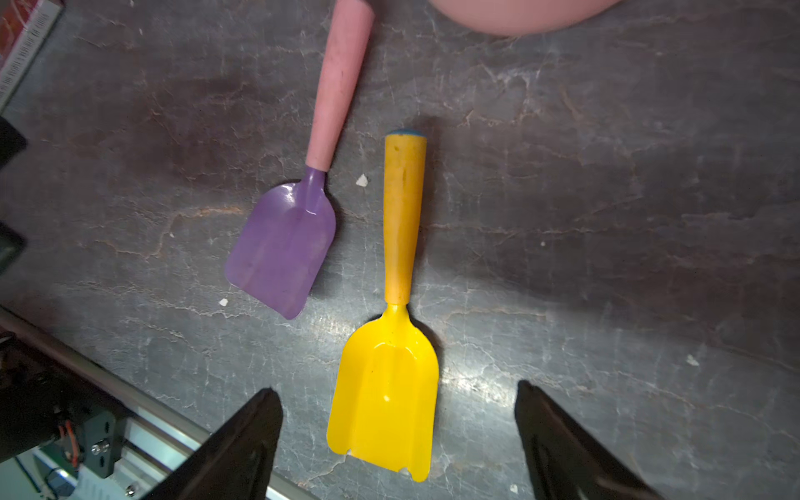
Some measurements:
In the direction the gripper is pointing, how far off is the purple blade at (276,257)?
Estimated 0.124 m.
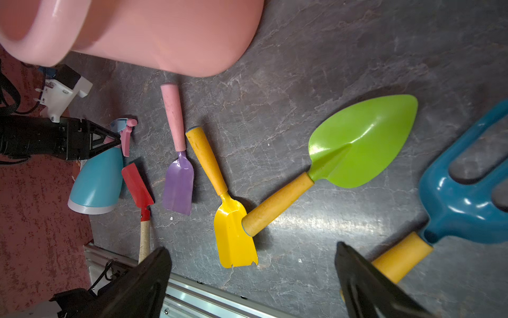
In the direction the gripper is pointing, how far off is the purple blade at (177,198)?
Estimated 0.191 m.
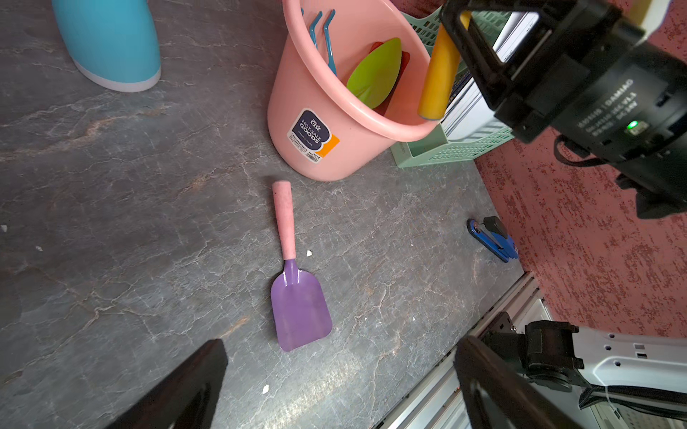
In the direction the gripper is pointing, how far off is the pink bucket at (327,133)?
Estimated 0.224 m.
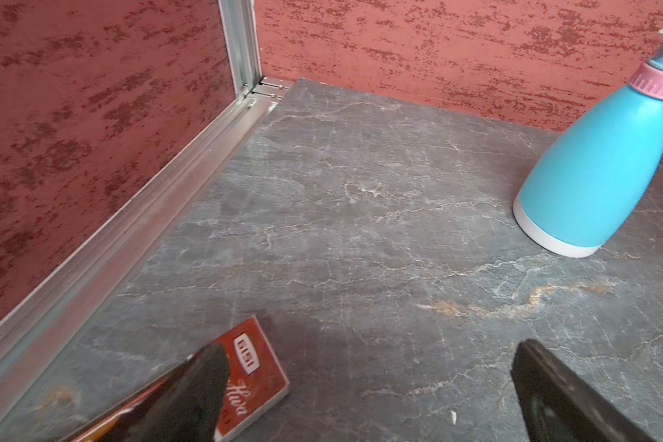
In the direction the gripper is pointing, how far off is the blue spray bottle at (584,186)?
Estimated 0.149 m.
